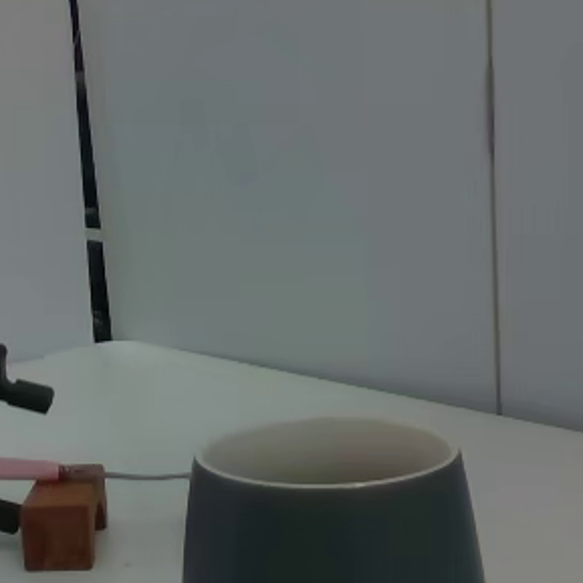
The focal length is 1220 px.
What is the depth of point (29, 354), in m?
1.071
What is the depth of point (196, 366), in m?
0.971
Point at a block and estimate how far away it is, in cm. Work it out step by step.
Location: (57, 517)
Edge pixels: (21, 525), (93, 525)
Apparent size = 93 - 21 = 72 px
Real size ~ 3.3 cm
Depth = focal length * real size / apparent size = 1220 * 3.3 / 72 = 55.9 cm
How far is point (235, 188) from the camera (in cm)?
91.6
